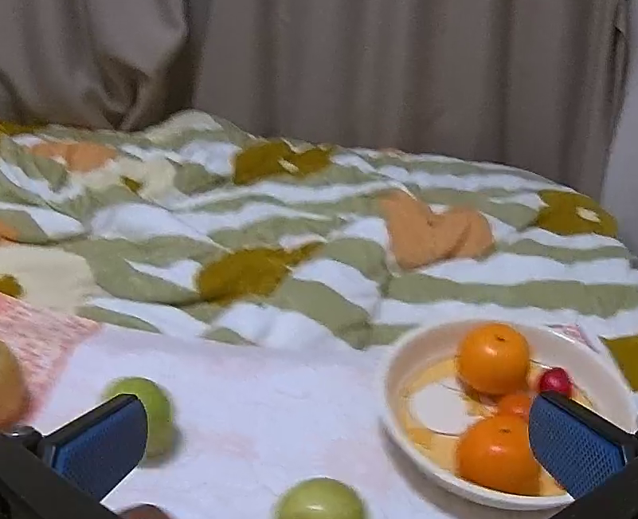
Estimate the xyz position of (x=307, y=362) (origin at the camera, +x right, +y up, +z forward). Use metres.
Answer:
(-0.009, -0.085, 0.490)

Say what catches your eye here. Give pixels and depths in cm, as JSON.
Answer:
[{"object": "green fruit", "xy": [321, 518], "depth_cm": 30.3}, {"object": "bowl", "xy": [401, 383], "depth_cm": 45.2}]

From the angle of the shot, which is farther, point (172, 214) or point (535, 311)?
point (172, 214)

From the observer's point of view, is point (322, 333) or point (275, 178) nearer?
point (322, 333)

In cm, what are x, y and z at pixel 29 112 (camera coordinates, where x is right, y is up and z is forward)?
(-76.6, 38.9, 141.2)

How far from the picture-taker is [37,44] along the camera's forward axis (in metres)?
1.32

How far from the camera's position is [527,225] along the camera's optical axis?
1118 millimetres

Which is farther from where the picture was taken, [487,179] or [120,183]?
[487,179]

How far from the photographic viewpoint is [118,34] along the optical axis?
1302 millimetres

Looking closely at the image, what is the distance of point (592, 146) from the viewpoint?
1.41 m

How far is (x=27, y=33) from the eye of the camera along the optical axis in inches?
51.78

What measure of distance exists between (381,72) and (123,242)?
0.83 m

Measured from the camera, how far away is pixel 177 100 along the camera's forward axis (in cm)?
150.0

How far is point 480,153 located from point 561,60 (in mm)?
344

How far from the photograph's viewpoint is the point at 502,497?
32.7 centimetres

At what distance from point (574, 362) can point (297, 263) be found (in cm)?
53.9

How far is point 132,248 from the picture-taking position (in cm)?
95.8

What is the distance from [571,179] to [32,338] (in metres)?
1.44
